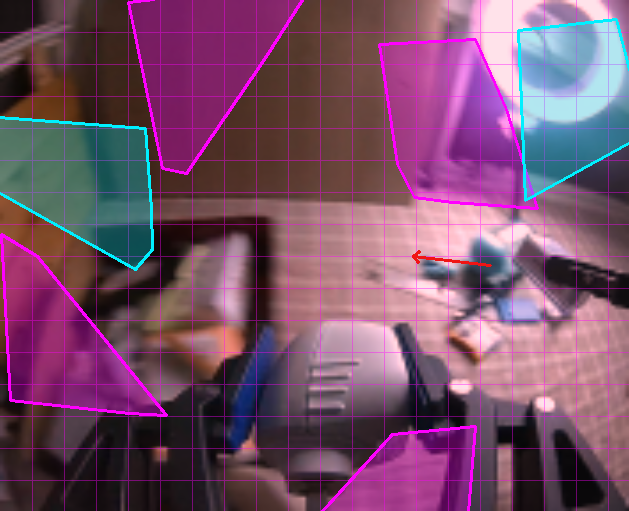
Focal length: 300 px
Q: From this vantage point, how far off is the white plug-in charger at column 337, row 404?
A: 3.2 inches
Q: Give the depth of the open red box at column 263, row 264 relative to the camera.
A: 12.6 inches
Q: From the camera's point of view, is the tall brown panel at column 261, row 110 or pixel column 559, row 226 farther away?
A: Pixel column 559, row 226
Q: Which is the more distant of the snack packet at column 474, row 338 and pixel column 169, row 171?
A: Pixel column 169, row 171
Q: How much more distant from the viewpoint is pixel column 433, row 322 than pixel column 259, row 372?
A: 9.5 inches
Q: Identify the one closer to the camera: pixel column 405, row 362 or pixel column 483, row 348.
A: Pixel column 405, row 362
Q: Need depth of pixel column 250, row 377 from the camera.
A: 3.5 inches
